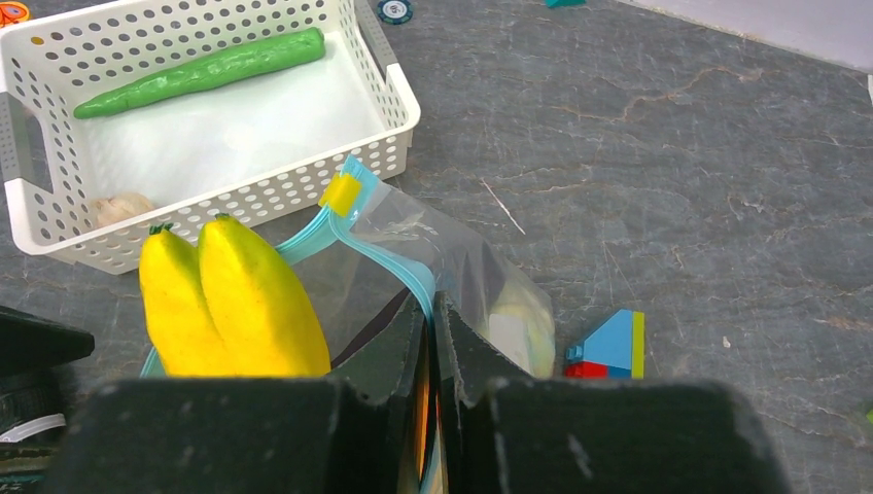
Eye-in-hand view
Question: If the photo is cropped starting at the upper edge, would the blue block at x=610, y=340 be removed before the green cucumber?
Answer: no

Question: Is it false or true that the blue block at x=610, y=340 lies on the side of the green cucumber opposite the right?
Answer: false

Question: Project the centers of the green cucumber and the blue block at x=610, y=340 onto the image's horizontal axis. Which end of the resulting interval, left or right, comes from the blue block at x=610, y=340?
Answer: right

